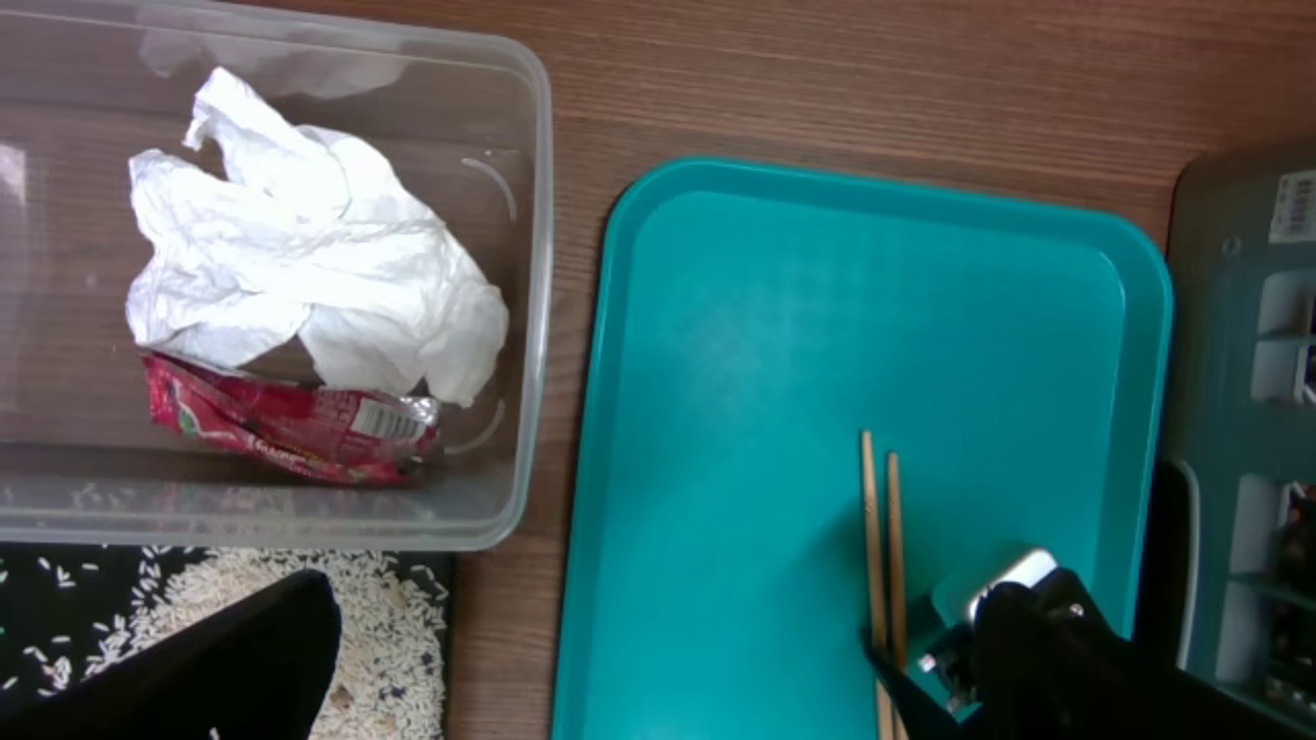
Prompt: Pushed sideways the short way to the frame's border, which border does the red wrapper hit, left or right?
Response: left

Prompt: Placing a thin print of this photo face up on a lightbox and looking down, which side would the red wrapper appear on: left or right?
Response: left

